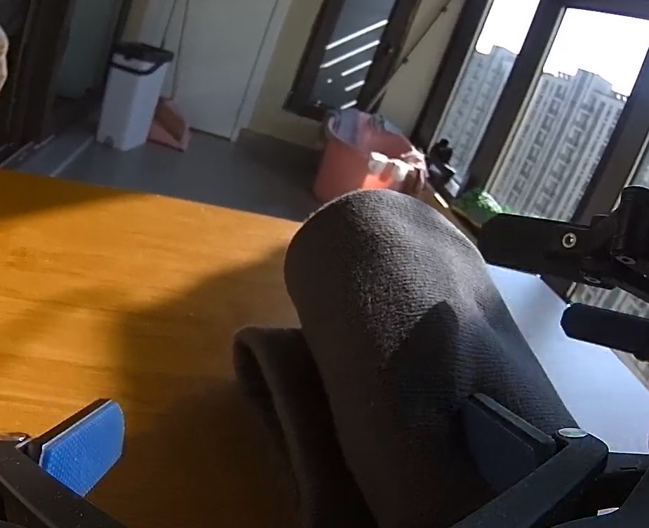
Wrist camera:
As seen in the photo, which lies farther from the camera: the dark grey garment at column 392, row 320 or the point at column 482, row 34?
the point at column 482, row 34
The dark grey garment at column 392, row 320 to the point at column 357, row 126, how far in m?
2.25 m
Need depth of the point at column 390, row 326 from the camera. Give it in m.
0.15 m
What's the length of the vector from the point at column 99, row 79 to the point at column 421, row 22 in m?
1.55 m
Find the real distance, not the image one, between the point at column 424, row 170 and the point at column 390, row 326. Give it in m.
2.05 m
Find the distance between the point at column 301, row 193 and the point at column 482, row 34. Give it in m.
1.24 m
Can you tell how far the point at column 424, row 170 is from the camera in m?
2.12 m
